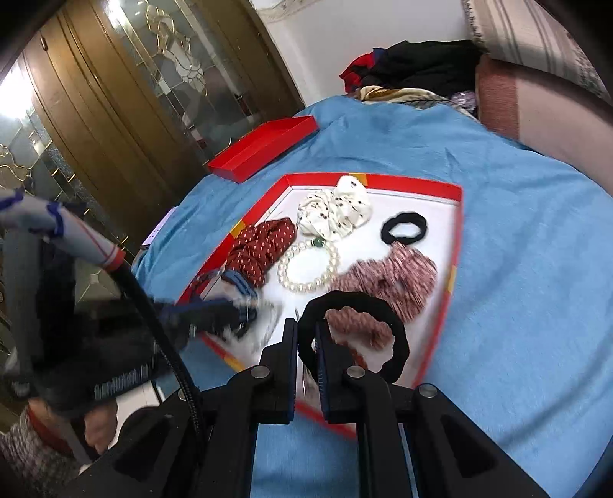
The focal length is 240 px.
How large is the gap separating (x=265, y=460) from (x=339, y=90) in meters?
1.196

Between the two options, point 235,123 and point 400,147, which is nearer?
point 400,147

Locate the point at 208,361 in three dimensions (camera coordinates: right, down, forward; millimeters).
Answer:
(-100, 103, 222)

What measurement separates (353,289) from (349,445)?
0.123 meters

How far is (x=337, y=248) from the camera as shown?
9.83 inches

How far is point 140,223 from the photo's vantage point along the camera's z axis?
30.74 inches

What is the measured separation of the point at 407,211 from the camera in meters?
0.245

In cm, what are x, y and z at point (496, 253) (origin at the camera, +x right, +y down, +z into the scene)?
(19.2, -1.1, 17.5)

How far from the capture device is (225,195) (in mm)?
448

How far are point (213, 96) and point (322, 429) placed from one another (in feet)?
3.501

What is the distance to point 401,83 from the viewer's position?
1.413 ft

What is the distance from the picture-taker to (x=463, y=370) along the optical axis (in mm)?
137

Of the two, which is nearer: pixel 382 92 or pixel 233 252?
pixel 233 252

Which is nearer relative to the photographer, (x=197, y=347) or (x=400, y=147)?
(x=197, y=347)

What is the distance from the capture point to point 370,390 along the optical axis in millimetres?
66

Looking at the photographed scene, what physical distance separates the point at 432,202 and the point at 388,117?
0.940ft

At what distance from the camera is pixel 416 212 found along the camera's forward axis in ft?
0.729

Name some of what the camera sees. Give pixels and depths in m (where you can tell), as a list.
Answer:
- red box lid (264, 147): 0.443 m
- red-rimmed white tray (455, 199): 0.221 m
- glazed wooden door (115, 115)
- black hair tie (383, 306)
